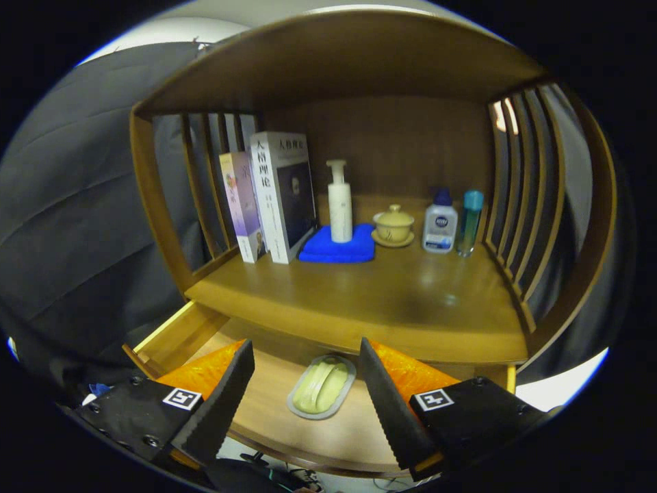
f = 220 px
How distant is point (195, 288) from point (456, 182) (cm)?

55.7 centimeters

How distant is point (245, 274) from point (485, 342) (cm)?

38.4 centimeters

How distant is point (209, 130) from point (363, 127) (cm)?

31.1 centimeters

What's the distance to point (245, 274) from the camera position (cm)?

37.0 centimeters

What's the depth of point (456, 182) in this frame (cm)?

39.9 centimeters

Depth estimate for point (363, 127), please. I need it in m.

0.409 meters

